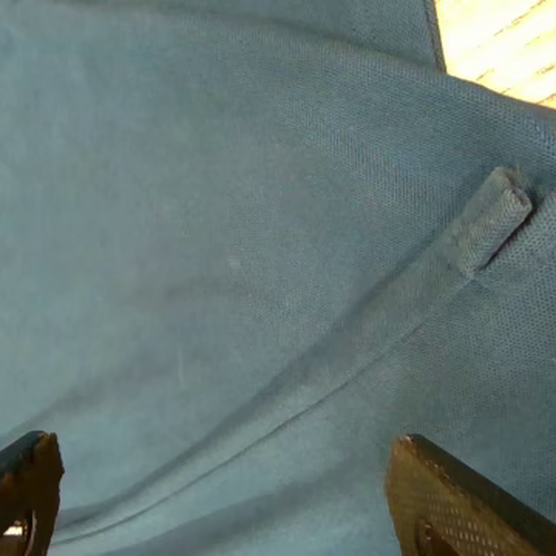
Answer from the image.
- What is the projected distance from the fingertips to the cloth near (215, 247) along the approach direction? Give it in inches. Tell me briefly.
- Close to 5.4 inches.
